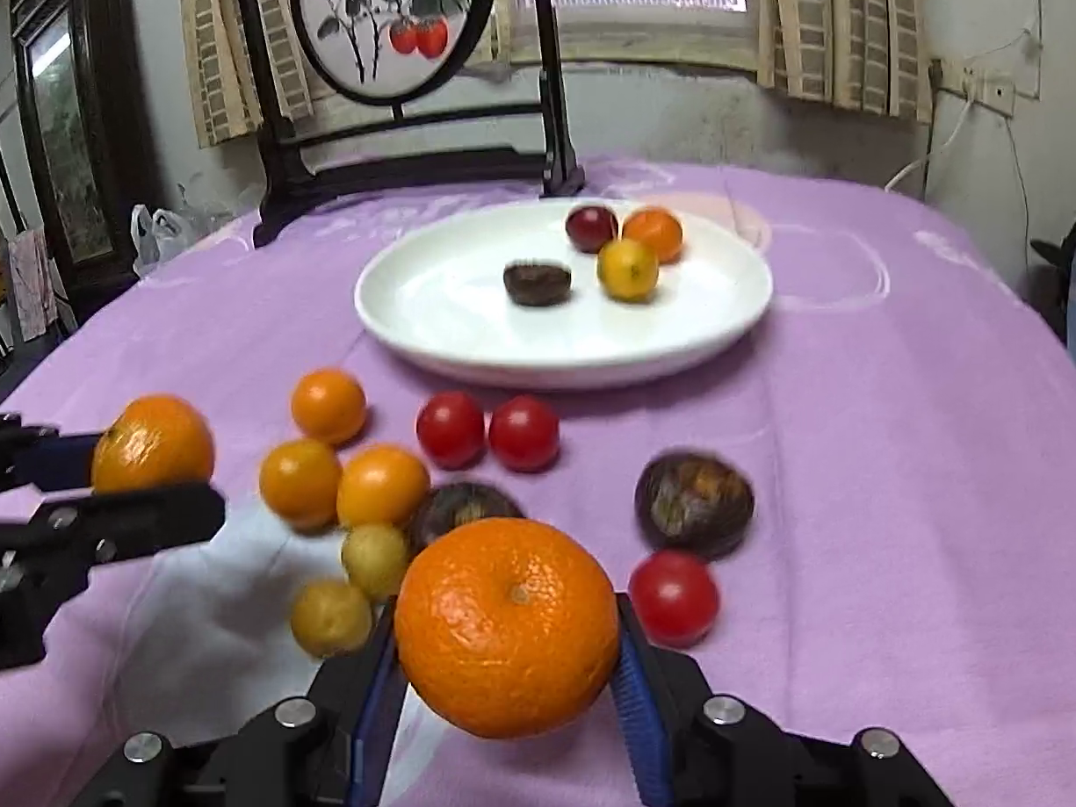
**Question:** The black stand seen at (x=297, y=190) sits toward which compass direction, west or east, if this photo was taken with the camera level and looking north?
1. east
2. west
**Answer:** 2. west

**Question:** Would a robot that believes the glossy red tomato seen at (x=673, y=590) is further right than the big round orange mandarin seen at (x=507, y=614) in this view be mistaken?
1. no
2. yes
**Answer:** 1. no

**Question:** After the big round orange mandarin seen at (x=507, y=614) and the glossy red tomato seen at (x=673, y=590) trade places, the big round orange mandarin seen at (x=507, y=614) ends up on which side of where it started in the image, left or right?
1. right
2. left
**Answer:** 1. right

